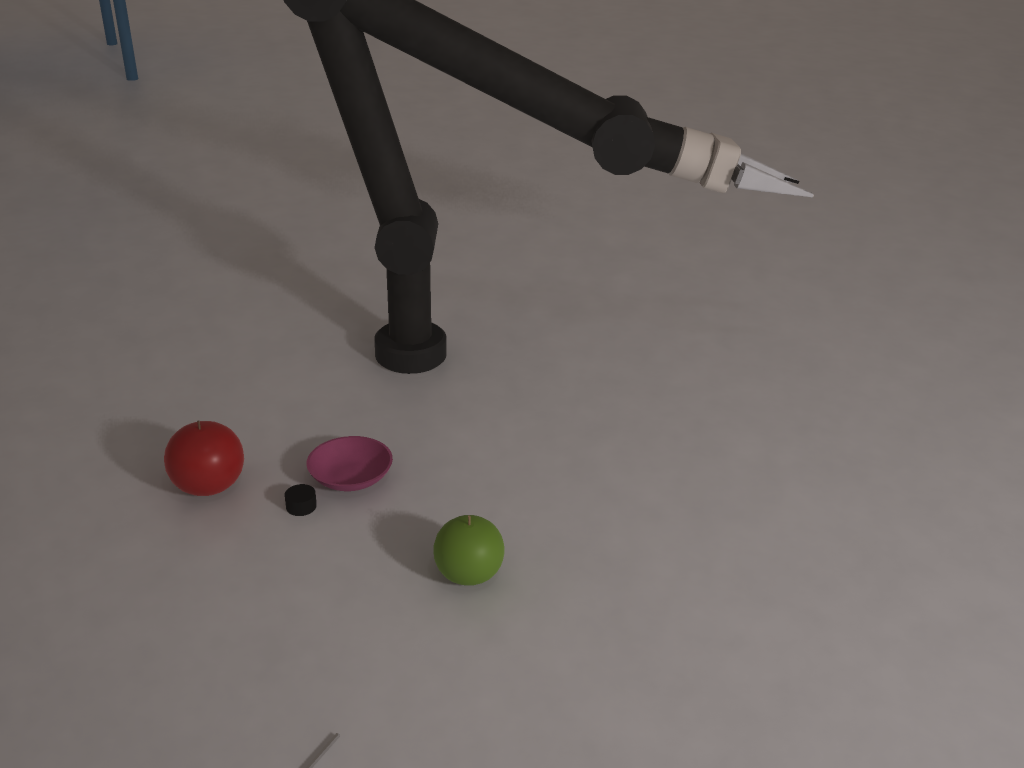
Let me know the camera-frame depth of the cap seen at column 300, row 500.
1.10 m
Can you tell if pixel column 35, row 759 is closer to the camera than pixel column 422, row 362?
yes
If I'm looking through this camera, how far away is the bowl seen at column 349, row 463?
1.18 m
